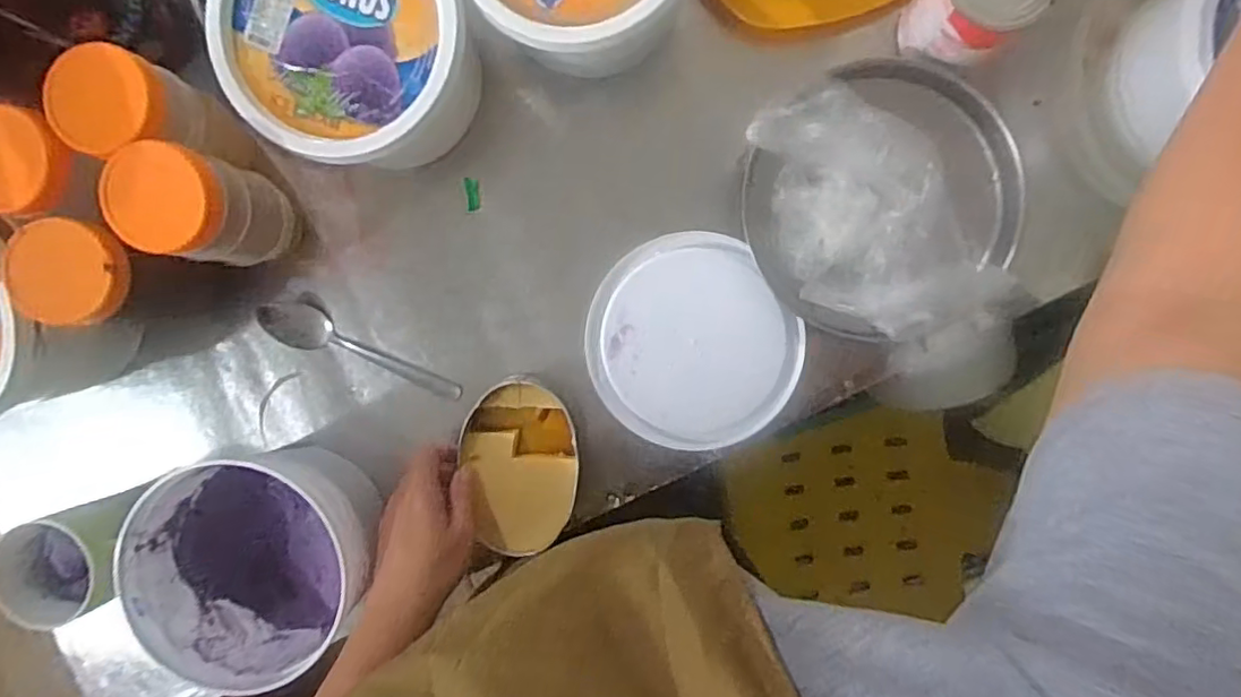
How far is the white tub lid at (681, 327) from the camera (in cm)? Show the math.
Edge pixels: (584, 341), (806, 341)
Physical size: about 18.2 cm
Size in the image = 806 - 584 = 222 px
Focal length: about 670 px
Depth = focal length * physical size / size in the image = 670 * 18.2 / 222 = 54.9 cm
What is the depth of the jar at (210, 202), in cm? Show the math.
Edge pixels: (98, 185), (300, 226)
Physical size: about 15.3 cm
Size in the image = sqrt((300 - 98)^2 + (226 - 185)^2) = 206 px
Depth = focal length * physical size / size in the image = 670 * 15.3 / 206 = 49.8 cm
